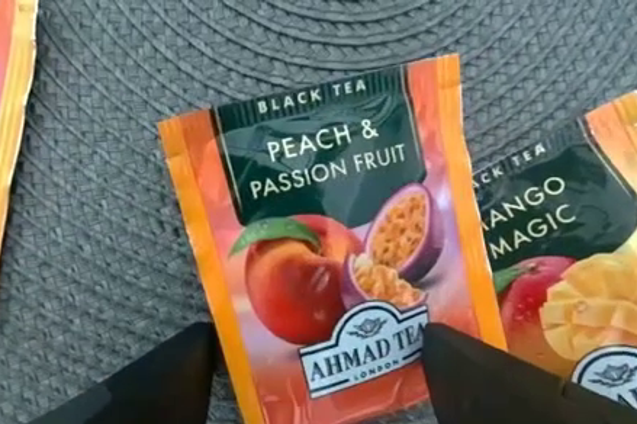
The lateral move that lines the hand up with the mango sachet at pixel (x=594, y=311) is 5.8cm to the right.
